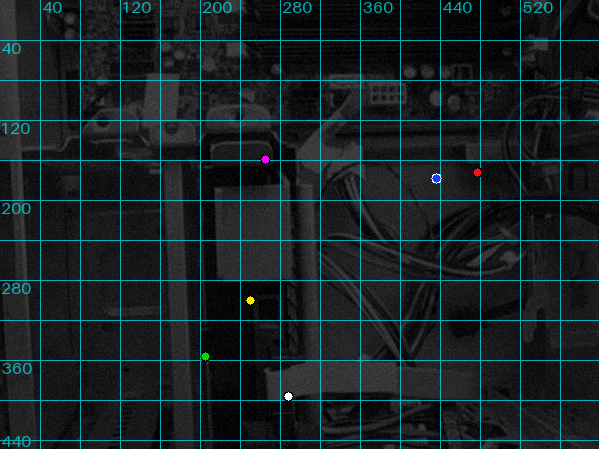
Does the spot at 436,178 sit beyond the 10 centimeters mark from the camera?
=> Yes.
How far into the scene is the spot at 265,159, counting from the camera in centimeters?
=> Close to 16.1 centimeters.
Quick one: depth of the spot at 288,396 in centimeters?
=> 16.0 centimeters from the camera.
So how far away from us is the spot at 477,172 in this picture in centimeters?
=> Estimated at 33.6 centimeters.
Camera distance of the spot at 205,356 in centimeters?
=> The camera is 16.8 centimeters from the spot at 205,356.
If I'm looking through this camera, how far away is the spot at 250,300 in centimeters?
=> Around 16.9 centimeters.
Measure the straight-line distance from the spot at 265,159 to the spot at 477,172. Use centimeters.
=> Around 20.4 centimeters, point to point.
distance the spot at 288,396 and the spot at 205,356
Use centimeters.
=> Somewhere around 2.6 centimeters.
